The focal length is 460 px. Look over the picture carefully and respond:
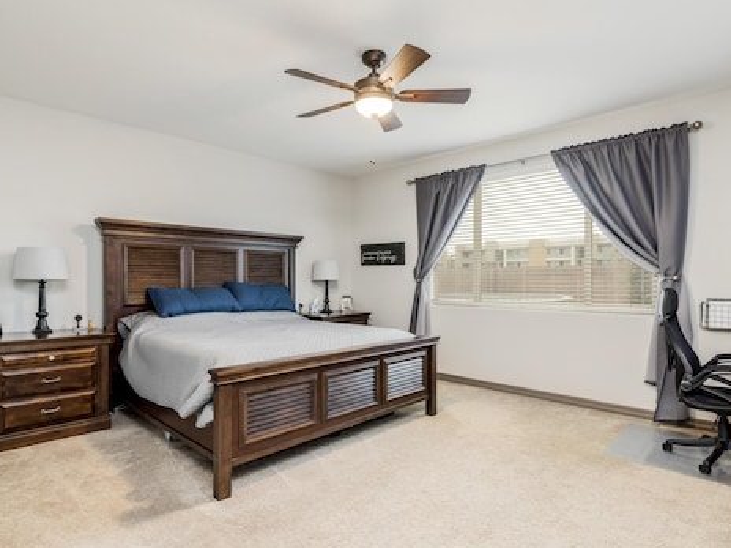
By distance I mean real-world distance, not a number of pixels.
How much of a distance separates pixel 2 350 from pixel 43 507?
1303 millimetres

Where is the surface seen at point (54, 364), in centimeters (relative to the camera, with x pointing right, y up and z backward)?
(-228, -67, -335)

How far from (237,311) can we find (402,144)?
8.16 ft

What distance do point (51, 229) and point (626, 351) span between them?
201 inches

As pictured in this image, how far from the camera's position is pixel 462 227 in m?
5.31

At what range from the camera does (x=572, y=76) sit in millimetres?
3306

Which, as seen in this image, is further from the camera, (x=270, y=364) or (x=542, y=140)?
(x=542, y=140)

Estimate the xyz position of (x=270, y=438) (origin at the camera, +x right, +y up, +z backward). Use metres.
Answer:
(-0.58, -1.01, -2.79)

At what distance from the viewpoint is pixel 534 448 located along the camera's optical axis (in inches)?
127

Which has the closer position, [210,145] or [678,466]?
[678,466]

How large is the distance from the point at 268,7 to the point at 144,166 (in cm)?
263

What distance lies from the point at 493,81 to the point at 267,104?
183cm

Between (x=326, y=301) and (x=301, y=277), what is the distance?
446 millimetres

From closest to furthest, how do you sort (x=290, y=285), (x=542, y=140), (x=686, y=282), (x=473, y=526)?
(x=473, y=526) < (x=686, y=282) < (x=542, y=140) < (x=290, y=285)

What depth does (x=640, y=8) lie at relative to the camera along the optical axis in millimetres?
2501

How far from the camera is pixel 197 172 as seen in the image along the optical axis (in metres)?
4.93

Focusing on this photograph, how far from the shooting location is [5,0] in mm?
2465

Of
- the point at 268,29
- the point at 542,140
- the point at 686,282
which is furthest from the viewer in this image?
the point at 542,140

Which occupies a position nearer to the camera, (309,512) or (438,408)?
(309,512)

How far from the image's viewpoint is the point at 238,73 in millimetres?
3283

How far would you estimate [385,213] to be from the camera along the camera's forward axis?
238 inches

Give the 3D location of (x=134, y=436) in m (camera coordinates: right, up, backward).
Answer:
(-1.74, -1.23, -3.44)

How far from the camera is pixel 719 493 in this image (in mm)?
2553
